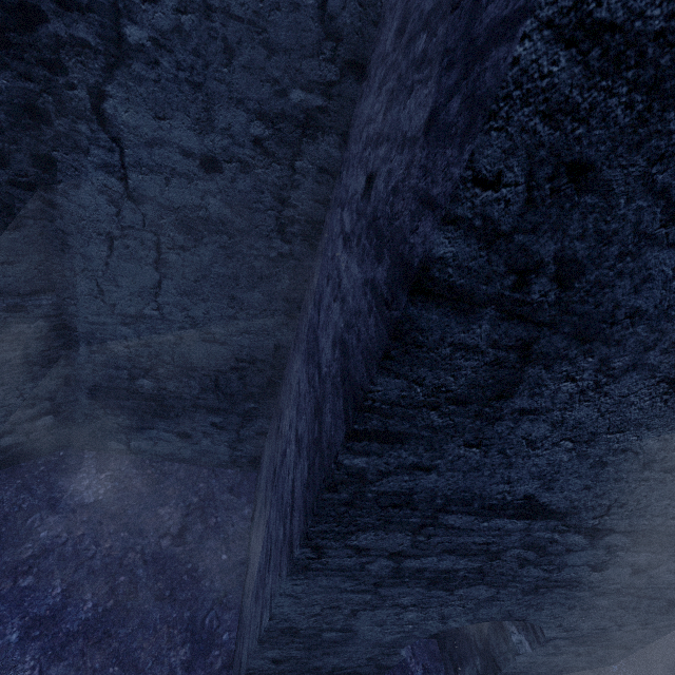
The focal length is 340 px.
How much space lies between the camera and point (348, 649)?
2367 millimetres

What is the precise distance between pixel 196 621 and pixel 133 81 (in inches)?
194

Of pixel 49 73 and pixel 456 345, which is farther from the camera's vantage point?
pixel 49 73

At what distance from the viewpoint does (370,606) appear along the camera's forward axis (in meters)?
2.05

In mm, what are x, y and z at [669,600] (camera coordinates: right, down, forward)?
(2422, 1922, 2465)

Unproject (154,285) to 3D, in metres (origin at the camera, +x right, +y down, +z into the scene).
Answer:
(-1.88, -0.54, 3.46)

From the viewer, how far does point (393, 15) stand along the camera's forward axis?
2.03m

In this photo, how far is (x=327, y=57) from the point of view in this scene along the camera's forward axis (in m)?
2.65

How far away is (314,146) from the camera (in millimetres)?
2945

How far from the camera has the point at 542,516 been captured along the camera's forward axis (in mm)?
1690

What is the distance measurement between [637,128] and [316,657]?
3.31 meters

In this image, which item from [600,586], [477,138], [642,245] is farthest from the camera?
[600,586]

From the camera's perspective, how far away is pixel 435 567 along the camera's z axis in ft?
6.12

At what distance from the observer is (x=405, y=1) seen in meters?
1.80

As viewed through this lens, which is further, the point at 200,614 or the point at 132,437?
the point at 132,437

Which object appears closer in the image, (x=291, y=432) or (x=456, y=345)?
(x=456, y=345)

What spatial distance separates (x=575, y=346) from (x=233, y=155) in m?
2.96

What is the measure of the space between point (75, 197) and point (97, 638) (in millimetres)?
4003

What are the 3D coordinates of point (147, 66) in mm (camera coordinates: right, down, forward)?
(-1458, -2071, 2584)

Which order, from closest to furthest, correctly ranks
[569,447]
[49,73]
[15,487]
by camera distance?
[569,447]
[49,73]
[15,487]

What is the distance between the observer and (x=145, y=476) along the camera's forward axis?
4.48 meters

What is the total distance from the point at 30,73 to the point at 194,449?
13.6 feet

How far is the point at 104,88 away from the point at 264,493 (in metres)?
3.86
